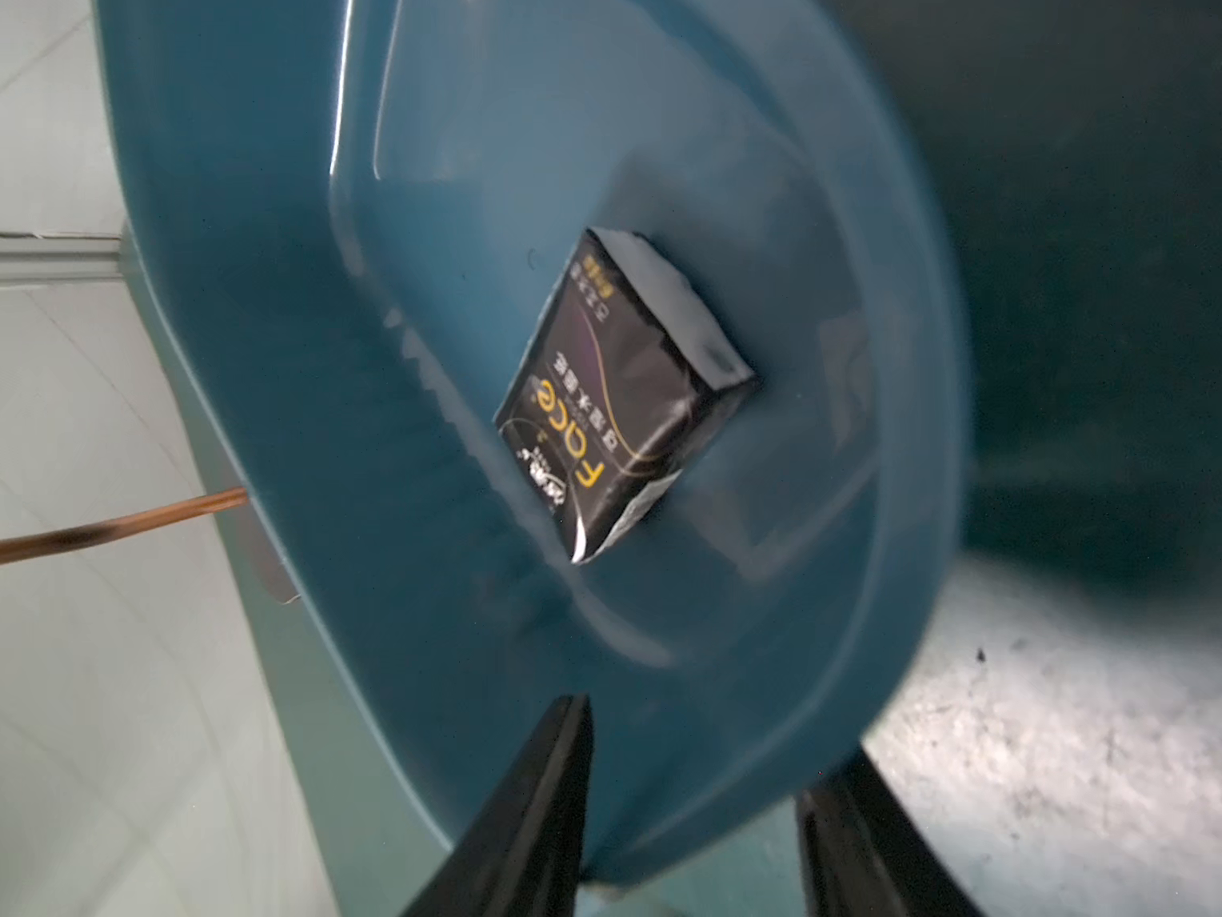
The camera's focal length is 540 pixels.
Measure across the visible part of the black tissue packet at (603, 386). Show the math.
Real span ≈ 5.7 cm
Edges: (526, 476), (689, 286)
Span in pixels = √((689 − 526)² + (476 − 286)²) = 250 px
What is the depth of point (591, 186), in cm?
13.3
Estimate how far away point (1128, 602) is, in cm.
8.8
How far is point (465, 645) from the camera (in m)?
0.141
